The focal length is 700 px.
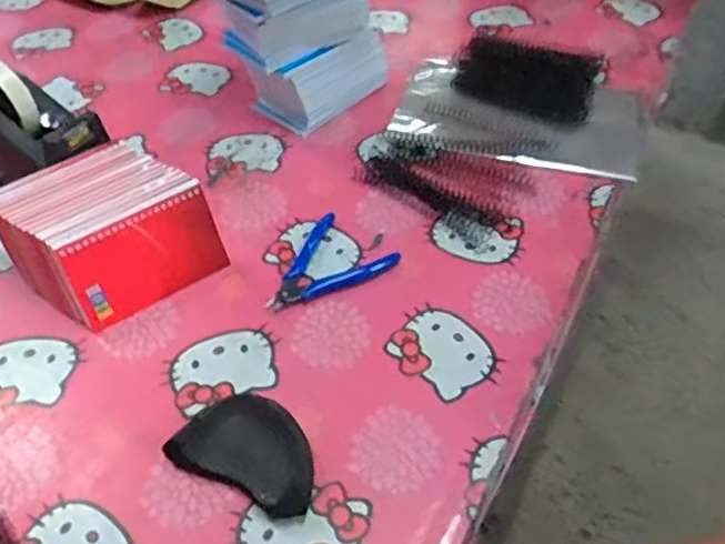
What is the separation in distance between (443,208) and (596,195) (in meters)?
0.151

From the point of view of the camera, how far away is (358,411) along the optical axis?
529 mm

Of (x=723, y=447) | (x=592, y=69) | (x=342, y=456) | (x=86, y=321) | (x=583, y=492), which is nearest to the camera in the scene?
(x=342, y=456)

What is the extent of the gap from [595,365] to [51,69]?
1.272 meters

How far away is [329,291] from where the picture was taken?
601 millimetres

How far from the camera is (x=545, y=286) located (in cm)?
61.8

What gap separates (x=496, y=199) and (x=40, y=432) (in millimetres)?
447

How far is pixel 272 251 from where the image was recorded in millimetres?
640

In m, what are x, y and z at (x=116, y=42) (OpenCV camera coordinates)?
(-0.325, -0.303, 0.913)

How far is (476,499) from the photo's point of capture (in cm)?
48.7

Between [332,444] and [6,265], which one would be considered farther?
[6,265]

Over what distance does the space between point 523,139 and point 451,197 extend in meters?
0.113

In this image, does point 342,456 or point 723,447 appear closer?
point 342,456

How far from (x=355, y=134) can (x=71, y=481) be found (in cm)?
45.8

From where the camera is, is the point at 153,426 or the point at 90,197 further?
the point at 90,197

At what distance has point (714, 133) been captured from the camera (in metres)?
2.243

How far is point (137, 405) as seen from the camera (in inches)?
20.65

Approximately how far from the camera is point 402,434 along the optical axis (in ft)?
1.688

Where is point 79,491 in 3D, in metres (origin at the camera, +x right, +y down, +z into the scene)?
(-0.195, 0.151, 0.476)

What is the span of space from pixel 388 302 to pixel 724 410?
1.341 meters

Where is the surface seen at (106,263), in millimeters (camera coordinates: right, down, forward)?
(-209, -7, 563)

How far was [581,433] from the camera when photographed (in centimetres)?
150.1

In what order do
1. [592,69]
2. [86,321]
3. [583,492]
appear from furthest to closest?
[583,492] → [592,69] → [86,321]
